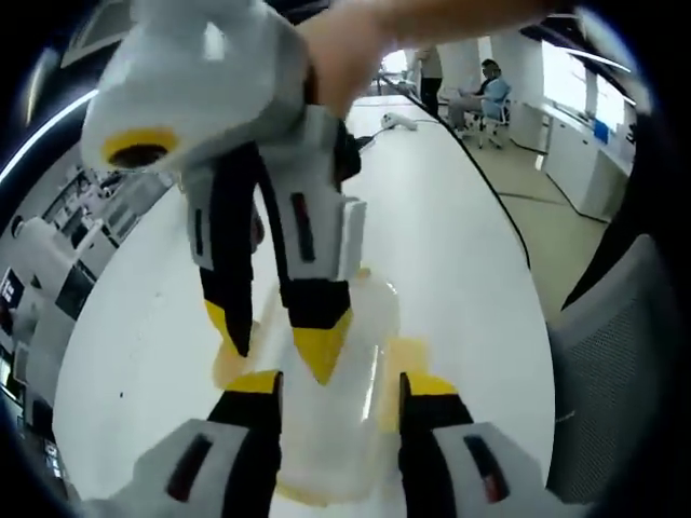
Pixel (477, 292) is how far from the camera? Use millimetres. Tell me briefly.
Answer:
Its depth is about 232 mm.
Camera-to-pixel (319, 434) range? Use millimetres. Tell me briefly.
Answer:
Approximately 167 mm.
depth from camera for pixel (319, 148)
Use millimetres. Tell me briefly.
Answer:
Close to 72 mm.
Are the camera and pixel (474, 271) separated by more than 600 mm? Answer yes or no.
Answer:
No
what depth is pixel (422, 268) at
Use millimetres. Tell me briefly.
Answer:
270 mm, roughly.
